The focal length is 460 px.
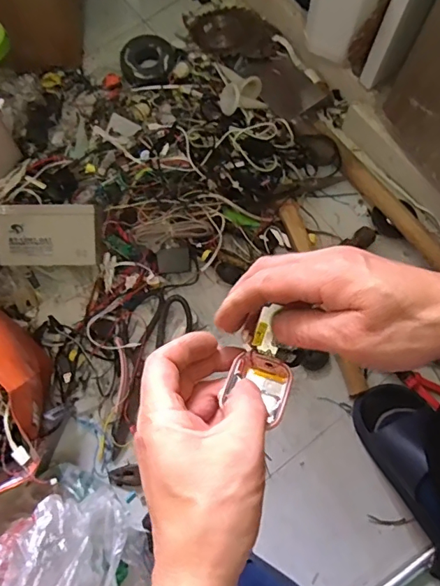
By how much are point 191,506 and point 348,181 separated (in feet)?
2.26

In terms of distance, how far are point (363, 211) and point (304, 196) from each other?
104mm

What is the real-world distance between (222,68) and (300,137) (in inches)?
8.50

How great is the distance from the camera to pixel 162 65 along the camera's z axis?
32.74 inches

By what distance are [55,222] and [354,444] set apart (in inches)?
22.62

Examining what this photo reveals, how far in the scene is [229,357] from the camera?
314 millimetres

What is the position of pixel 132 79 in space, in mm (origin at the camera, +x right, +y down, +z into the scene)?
(-162, -396, 857)

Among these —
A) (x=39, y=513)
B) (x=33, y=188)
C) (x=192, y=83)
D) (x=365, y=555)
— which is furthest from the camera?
(x=192, y=83)

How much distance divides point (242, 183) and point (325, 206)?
154 millimetres

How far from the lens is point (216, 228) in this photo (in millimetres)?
760

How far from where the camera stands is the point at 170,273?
77.3 centimetres

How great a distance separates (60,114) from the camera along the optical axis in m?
0.86

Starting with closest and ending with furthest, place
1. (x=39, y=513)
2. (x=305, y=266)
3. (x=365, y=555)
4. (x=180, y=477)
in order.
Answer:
(x=180, y=477) → (x=305, y=266) → (x=39, y=513) → (x=365, y=555)

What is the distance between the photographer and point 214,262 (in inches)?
30.32

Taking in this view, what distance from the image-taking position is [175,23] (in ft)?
3.00

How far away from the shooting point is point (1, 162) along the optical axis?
0.73 m

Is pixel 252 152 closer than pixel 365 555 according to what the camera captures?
No

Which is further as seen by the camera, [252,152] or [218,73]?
[218,73]

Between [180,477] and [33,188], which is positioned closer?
[180,477]

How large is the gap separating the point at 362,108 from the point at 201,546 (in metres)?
0.73

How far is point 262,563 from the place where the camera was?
65.8 centimetres

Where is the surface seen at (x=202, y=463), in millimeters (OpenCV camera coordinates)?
(-9, 87, 237)

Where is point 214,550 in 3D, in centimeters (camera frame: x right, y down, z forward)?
(-0.3, 12.5, 22.5)
